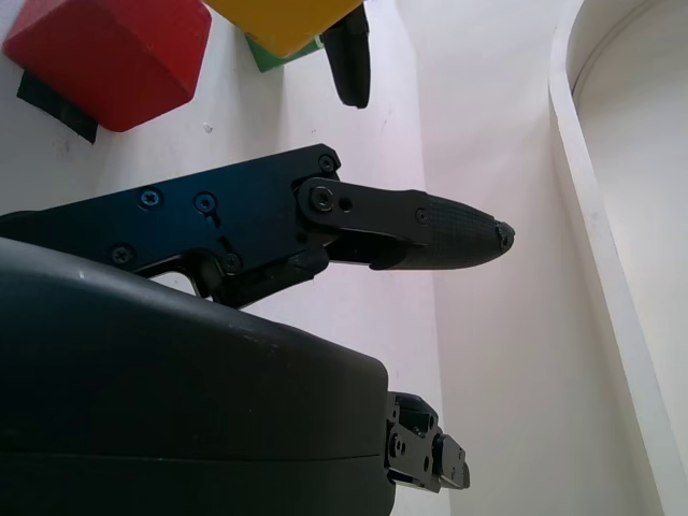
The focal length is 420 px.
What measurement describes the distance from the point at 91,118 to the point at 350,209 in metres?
0.137

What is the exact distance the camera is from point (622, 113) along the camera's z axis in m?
0.753

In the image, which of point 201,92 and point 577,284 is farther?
point 577,284

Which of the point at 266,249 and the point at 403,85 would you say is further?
the point at 403,85

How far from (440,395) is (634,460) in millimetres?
231

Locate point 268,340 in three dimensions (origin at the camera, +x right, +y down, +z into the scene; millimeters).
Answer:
(-14, 14, 71)

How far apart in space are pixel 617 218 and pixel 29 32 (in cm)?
77.5

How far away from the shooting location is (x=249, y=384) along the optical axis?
0.067 meters

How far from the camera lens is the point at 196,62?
0.536 ft

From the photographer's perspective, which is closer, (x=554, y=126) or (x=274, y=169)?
(x=274, y=169)

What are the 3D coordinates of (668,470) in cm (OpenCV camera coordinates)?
(30.1, 20.2, 40.0)

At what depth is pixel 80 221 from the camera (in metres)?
0.073

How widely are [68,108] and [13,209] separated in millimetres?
47

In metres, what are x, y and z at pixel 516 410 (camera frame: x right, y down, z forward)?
(0.226, 0.209, 0.582)

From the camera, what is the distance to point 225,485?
2.44 inches

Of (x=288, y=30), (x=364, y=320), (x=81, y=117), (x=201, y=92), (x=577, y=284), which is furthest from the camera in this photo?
(x=577, y=284)

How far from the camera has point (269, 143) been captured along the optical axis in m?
0.284

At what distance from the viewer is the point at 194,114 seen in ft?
0.741

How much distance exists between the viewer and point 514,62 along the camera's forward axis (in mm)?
815

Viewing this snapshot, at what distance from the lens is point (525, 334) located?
616 millimetres

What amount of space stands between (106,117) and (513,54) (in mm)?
844

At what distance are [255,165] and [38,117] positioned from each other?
0.384ft

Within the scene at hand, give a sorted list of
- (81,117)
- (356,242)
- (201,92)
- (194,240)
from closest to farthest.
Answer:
(194,240)
(356,242)
(81,117)
(201,92)
